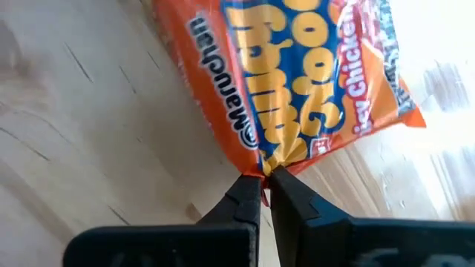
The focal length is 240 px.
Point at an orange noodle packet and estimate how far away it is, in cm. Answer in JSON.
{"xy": [297, 96], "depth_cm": 10.0}
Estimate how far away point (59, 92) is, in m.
0.098
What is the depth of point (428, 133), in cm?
17.4
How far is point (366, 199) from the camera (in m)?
0.154
